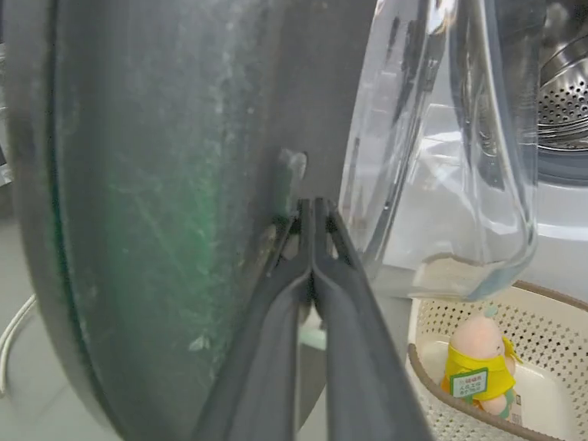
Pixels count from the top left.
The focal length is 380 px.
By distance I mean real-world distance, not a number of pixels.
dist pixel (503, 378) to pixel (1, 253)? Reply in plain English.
I get 95.8 centimeters.
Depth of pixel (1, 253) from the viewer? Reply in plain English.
Maybe 82.3 centimeters.
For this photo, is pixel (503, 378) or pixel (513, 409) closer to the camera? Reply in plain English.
Pixel (503, 378) is the nearer one.
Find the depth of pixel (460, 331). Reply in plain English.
51.7 centimeters.
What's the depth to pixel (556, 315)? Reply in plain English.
Its depth is about 55.9 centimeters.
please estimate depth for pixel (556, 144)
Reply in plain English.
The camera is 49.1 centimeters from pixel (556, 144).
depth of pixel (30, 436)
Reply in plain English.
Close to 54.9 centimeters.
